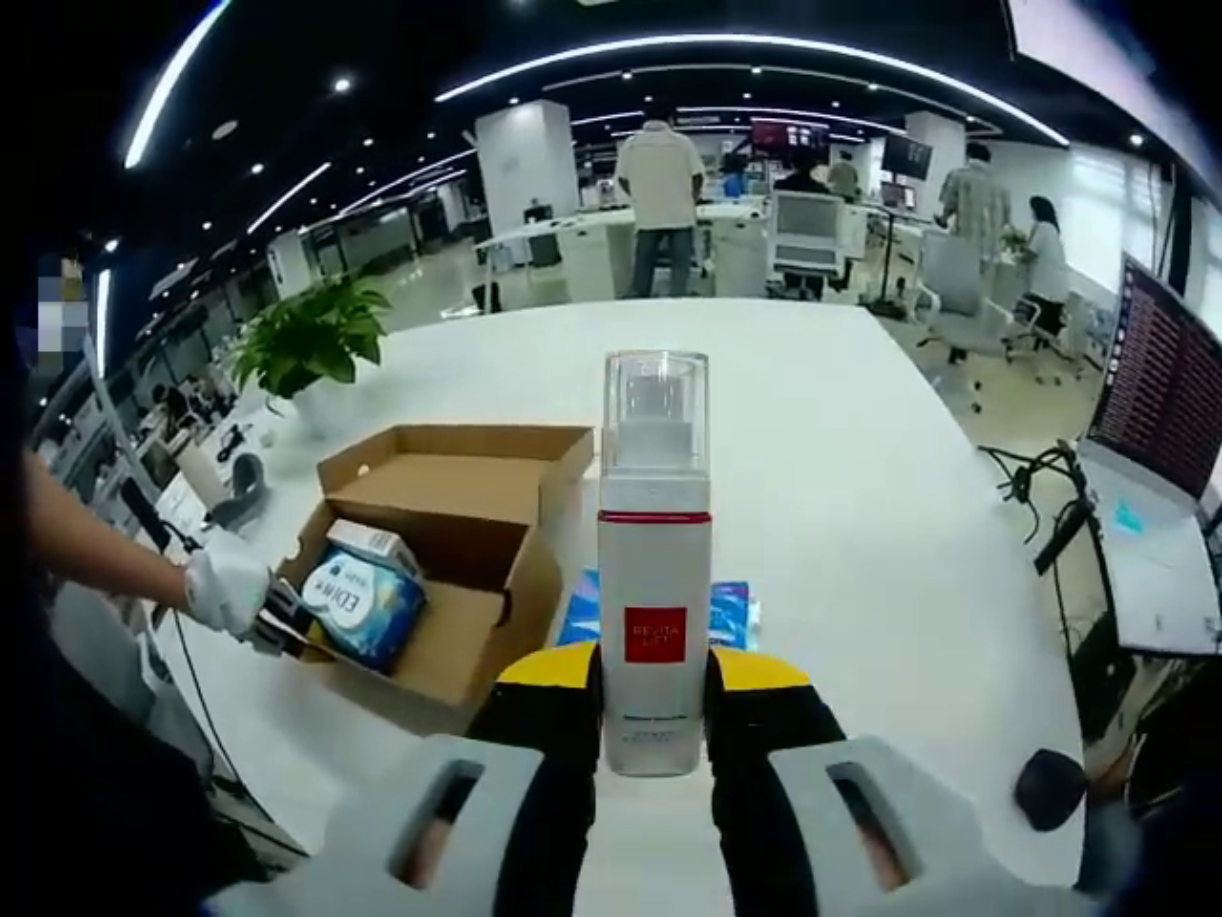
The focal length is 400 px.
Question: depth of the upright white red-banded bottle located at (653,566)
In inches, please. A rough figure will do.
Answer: 4 inches.

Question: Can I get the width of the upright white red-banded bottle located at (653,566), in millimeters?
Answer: 26 millimeters.

